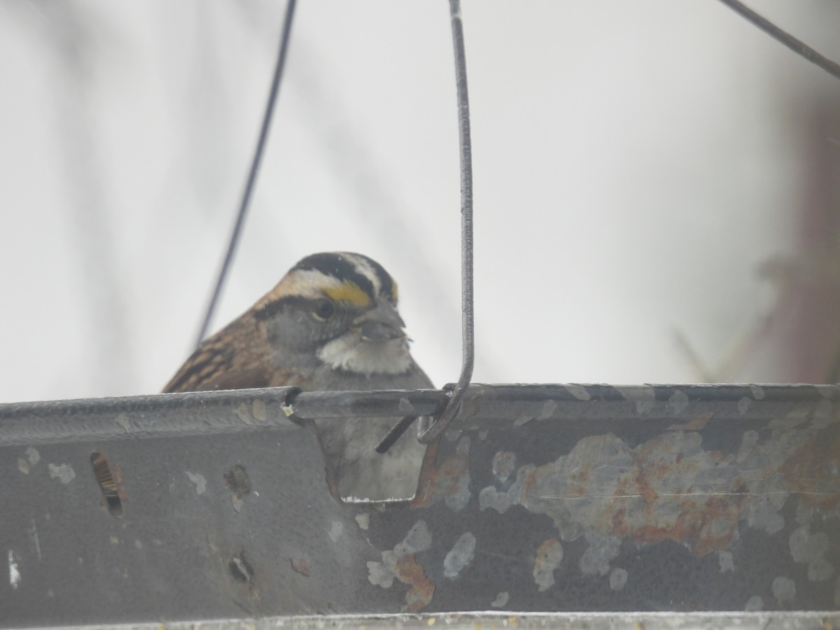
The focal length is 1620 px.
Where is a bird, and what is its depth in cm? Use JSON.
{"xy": [325, 355], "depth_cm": 38.1}
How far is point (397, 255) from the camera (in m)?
0.508
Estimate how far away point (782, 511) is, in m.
0.275
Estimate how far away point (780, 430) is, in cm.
27.1
